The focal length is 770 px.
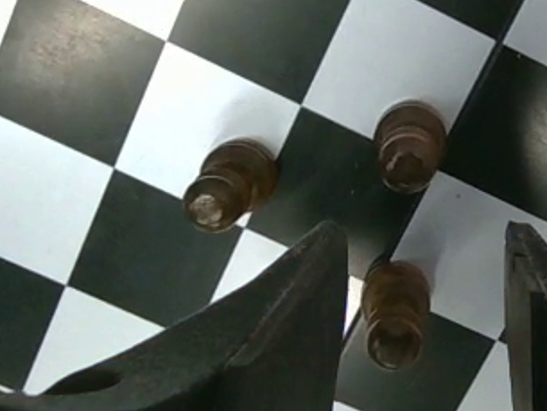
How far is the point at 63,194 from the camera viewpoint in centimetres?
18.8

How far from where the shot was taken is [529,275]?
0.107 metres

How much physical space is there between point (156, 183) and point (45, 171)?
2.5 cm

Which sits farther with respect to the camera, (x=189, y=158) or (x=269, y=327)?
(x=189, y=158)

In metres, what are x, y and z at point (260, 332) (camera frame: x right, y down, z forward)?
(-0.001, 0.015, 0.094)

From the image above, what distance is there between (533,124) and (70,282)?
112 millimetres

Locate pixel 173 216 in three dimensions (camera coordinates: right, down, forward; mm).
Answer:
(-21, 2, 185)

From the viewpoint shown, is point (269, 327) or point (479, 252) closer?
point (269, 327)

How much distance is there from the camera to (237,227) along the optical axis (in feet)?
0.600

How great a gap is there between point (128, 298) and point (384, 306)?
6.3cm

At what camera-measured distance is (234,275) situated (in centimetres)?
18.7

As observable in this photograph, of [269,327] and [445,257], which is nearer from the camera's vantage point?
[269,327]

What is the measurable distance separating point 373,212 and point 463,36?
1.75 inches

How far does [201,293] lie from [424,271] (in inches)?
2.04

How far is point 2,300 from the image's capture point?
0.200 meters

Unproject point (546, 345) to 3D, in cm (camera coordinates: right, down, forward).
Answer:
(3.1, 1.6, 8.6)

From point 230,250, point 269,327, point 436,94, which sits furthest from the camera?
point 230,250

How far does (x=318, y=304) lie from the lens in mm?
117

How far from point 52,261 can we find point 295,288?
3.94 inches

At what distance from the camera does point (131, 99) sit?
17.8cm

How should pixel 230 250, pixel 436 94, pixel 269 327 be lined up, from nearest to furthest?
pixel 269 327 < pixel 436 94 < pixel 230 250

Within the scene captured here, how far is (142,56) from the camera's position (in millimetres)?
174

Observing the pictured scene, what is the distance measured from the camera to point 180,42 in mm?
172
